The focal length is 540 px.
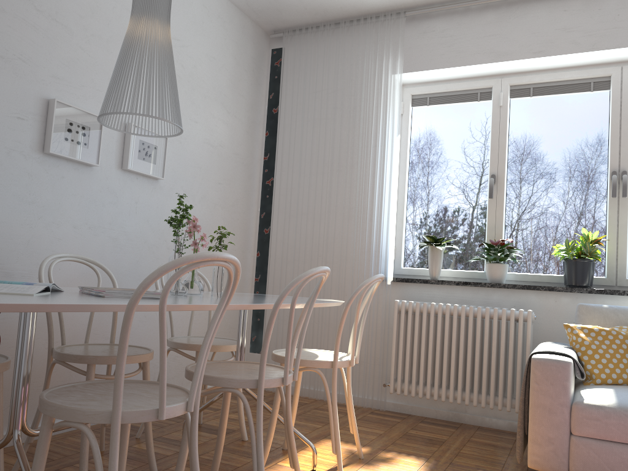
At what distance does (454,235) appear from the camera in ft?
13.1

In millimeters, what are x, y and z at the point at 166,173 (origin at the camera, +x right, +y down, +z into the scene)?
(-947, -457, 3490)

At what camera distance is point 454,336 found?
3.47 meters

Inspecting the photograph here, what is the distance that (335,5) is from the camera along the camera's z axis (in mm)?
4017

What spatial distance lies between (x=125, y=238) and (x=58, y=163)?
597 millimetres

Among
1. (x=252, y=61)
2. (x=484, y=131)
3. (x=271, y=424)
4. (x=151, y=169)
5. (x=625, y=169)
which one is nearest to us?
(x=271, y=424)

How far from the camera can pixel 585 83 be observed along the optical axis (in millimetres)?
3696

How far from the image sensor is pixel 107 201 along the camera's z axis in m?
3.06

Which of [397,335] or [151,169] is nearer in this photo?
[151,169]

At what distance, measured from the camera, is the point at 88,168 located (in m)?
2.94

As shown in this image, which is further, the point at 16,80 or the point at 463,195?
the point at 463,195

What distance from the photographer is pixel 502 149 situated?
3.87m

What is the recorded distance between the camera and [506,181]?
3.87 meters

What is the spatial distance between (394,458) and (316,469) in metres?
0.46

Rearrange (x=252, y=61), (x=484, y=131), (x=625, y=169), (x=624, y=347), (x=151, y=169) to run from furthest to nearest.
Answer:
(x=252, y=61) > (x=484, y=131) > (x=625, y=169) > (x=151, y=169) > (x=624, y=347)

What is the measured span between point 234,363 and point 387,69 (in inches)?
105

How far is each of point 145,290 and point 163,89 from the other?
41.7 inches

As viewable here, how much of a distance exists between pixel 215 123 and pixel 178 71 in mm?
485

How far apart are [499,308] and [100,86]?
271cm

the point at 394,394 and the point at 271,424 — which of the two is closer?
the point at 271,424

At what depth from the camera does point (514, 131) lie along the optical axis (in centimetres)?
388

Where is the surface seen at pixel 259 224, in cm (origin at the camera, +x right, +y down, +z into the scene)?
(-45, -17, 447)

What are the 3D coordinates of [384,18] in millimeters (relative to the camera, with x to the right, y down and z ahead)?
(526, -1681, 4039)
